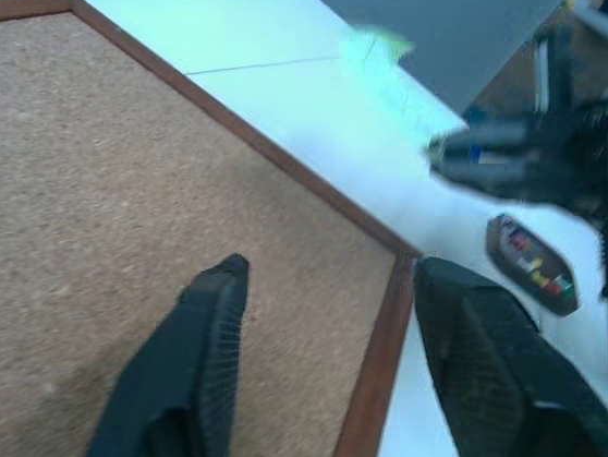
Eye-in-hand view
Question: If you stretched a string from the tray seen at x=533, y=265 straight to pixel x=84, y=191, how long would it be (meters)? Reply in plain English.
Answer: Measured point to point, the tray seen at x=533, y=265 and pixel x=84, y=191 are 0.355 m apart.

Question: If you stretched a string from pixel x=194, y=144 straight to pixel x=114, y=201, how long would it be (meters)? Reply in plain English.
Answer: Measured point to point, pixel x=194, y=144 and pixel x=114, y=201 are 0.070 m apart.

Question: If you stretched a string from pixel x=8, y=321 straight to pixel x=78, y=160, how long would it be (meters)? Reply in plain English.
Answer: Measured point to point, pixel x=8, y=321 and pixel x=78, y=160 are 0.084 m apart.

Question: If you stretched a string from pixel x=51, y=169 straight to pixel x=148, y=243, how long would it be (meters)? Reply in plain English.
Answer: Measured point to point, pixel x=51, y=169 and pixel x=148, y=243 are 0.053 m apart.

